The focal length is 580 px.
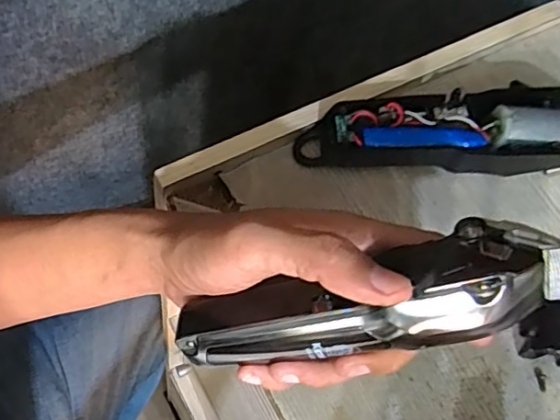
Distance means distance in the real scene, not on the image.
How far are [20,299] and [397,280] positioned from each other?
0.746 ft

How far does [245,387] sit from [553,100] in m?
0.356

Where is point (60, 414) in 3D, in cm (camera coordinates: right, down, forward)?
(-22.9, 21.3, 55.8)

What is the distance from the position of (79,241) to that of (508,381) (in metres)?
0.249

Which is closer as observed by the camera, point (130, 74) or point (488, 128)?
point (488, 128)

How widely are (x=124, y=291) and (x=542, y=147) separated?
0.253 metres

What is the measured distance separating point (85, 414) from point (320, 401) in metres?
0.378

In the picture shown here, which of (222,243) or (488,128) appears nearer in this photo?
(222,243)

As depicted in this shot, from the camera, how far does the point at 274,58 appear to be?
75.1cm

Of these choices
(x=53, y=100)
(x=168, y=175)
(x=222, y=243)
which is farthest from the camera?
(x=53, y=100)

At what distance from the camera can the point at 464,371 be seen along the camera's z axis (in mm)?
336

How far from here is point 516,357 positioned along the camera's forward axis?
13.53 inches

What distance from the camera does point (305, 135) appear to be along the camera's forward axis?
1.256ft

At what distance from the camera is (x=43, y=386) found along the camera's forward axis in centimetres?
55.6

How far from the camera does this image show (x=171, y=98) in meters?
0.730

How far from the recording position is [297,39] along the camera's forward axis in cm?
73.9

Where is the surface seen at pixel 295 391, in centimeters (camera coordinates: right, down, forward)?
(0.8, 10.1, 31.6)

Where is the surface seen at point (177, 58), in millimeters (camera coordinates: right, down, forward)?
(-122, -173, 693)

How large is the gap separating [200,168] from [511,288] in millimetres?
185

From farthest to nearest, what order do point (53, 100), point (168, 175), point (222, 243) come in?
point (53, 100) > point (168, 175) > point (222, 243)

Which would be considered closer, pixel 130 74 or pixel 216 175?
pixel 216 175

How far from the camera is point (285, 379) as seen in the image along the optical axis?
0.914 ft

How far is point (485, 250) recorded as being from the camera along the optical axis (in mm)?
255
